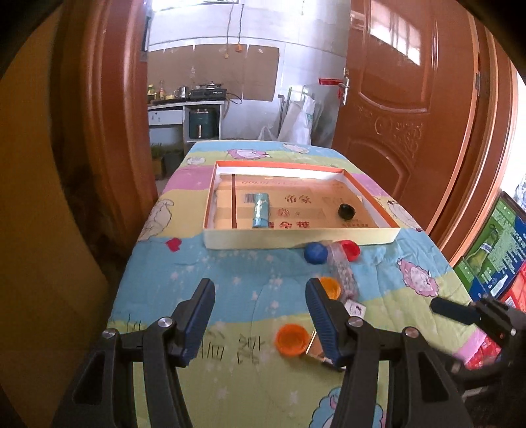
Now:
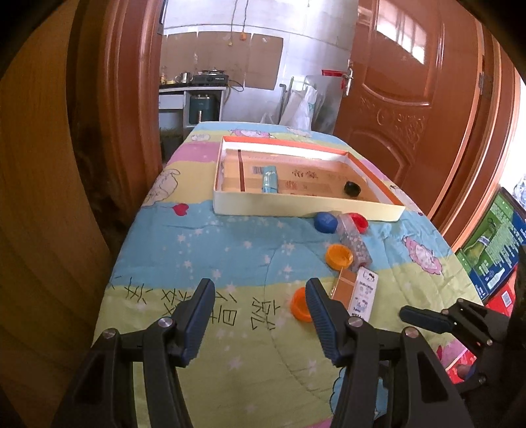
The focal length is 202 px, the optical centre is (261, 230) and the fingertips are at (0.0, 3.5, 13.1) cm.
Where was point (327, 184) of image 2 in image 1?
[321, 209]
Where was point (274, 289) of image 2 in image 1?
[260, 325]
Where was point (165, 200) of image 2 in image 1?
[159, 235]
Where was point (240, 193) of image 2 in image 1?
[229, 230]
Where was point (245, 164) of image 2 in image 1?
[238, 191]
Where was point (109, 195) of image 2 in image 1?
[105, 233]
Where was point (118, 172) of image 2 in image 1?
[112, 208]
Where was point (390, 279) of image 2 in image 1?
[380, 309]
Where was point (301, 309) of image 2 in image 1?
[285, 344]
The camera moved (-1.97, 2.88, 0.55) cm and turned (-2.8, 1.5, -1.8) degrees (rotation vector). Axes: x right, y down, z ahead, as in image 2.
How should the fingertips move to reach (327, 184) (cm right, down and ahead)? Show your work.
Same point in image 1: (321, 209)
Lens distortion: too large to triangulate
Depth by eye ≈ 33.3 cm
Right of the camera ≈ 11.6 cm
Down from the camera ≈ -7.9 cm
Offset = (right, down, depth) - fingertips = (11.6, -7.9, 33.3) - (0.0, 3.5, 13.1) = (11.6, -11.4, 20.2) cm
Between the fingers? no
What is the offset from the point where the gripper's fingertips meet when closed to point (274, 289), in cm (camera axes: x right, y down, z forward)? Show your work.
Same point in image 1: (260, 325)
Lens distortion: too large to triangulate
Depth by eye ≈ 17.5 cm
Right of the camera ≈ 1.1 cm
Down from the camera ≈ 5.3 cm
Offset = (right, down, depth) - fingertips = (1.1, 5.3, 17.5) - (0.0, 3.5, 13.1) = (1.1, 1.8, 4.4) cm
Between the fingers? no
